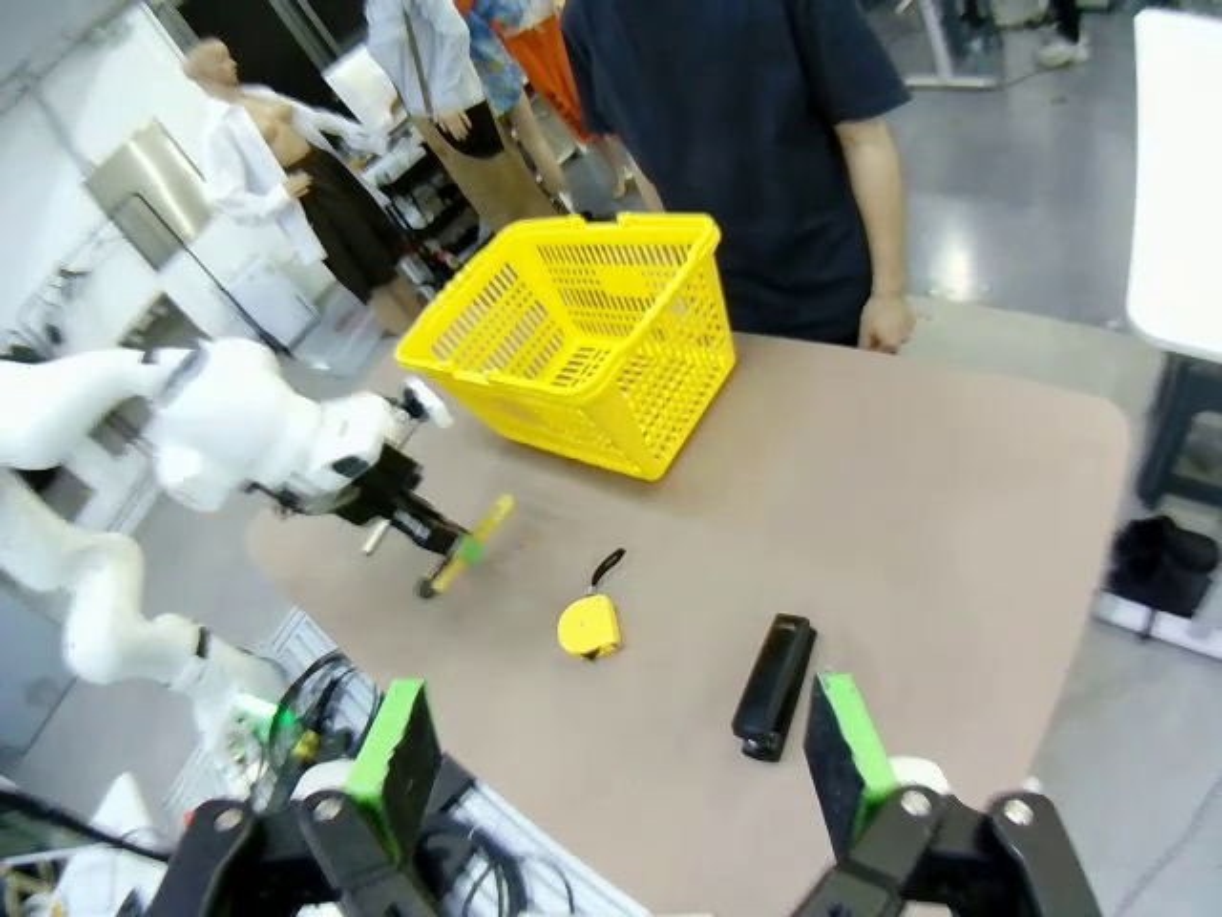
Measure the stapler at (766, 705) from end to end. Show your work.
True size ≈ 12.2 cm
Endpoints: (750, 758), (795, 615)
Apparent size = √((795 − 750)² + (758 − 615)²) = 150 px
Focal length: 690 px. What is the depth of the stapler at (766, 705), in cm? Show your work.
Depth = focal length × true size / apparent size = 690 × 12.2 / 150 = 56.1 cm
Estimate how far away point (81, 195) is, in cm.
286.9
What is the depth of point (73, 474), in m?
3.169
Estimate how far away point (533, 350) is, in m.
0.937
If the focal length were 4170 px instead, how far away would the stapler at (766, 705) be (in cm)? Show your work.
Depth = focal length × true size / apparent size = 4170 × 12.2 / 150 = 339.2 cm
